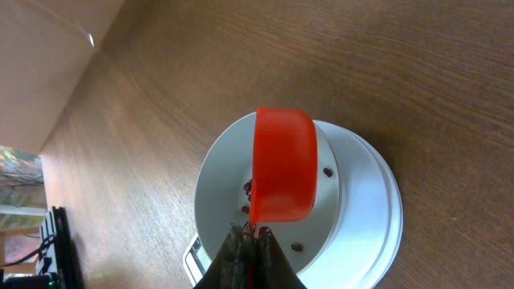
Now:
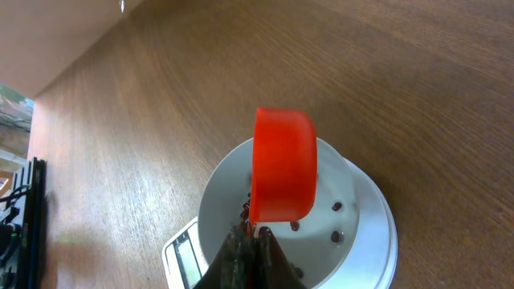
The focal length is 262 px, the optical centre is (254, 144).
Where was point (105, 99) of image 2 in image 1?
[99, 133]
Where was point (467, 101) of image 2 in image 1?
[438, 26]
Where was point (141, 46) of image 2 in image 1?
[118, 73]
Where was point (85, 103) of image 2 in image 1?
[83, 142]
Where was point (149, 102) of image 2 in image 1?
[138, 124]
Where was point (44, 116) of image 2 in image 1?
[52, 166]
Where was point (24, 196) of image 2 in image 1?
[52, 244]
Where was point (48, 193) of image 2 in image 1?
[73, 236]
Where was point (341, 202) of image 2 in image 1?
[330, 168]
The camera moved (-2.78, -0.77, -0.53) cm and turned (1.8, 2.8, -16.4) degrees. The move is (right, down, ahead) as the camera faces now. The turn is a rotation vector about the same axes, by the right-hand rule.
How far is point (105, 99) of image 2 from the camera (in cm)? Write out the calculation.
Same point in image 1: (99, 133)
Lens distortion: small
With the camera's turn undone = (99, 133) rotated by (-1.8, -2.8, 16.4) degrees = (91, 95)
Shift in x = 91 − 105 = -14 px
Pixels from centre = 91 − 254 = -163 px
Depth = (focal length × move right − pixels from centre × move ahead) ÷ shift = (262 × (-2.78) − (-163) × (-0.53)) ÷ (-14) = (-728.36 − 86.39) ÷ (-14) = -814.75 ÷ (-14) = 58.2 cm
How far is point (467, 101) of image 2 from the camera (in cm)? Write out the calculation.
Same point in image 1: (438, 26)
Lens distortion: small
With the camera's turn undone = (438, 26) rotated by (-1.8, -2.8, 16.4) degrees = (441, 92)
Shift in x = 441 − 467 = -26 px
Pixels from centre = 441 − 254 = 187 px
Depth = (focal length × move right − pixels from centre × move ahead) ÷ shift = (262 × (-2.78) − 187 × (-0.53)) ÷ (-26) = (-728.36 − (-99.11)) ÷ (-26) = -629.25 ÷ (-26) = 24.2 cm
